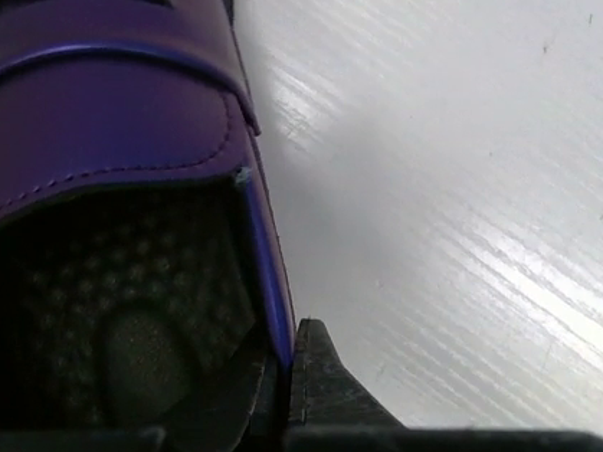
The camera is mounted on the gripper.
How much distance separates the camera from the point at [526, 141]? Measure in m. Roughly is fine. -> Maybe 0.19 m.
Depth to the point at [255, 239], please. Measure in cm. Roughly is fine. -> Close to 12 cm.
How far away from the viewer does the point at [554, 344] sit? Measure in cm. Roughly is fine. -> It's about 20 cm away.
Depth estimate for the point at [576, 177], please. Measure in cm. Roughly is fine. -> Roughly 19 cm from the viewpoint.
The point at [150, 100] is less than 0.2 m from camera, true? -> Yes.
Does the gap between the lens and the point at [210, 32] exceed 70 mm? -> Yes.
